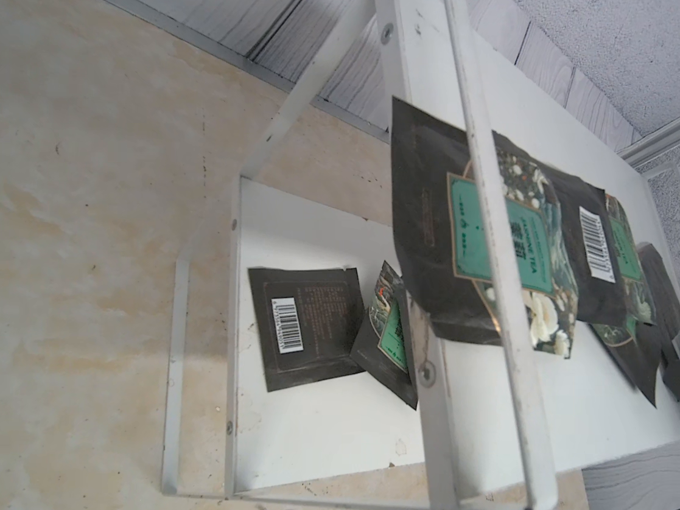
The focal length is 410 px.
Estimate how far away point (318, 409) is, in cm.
28.0
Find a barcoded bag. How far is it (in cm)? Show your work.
Position in the image: (309, 305)
Edges: (302, 271), (320, 380)
Size in the image = √((320 − 302)² + (380 − 271)²) = 110 px
True size ≈ 7.4 cm
Distance from the camera = focal length × true size / size in the image = 410 × 7.4 / 110 = 27.6 cm
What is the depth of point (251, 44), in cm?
49.1
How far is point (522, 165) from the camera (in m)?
0.175
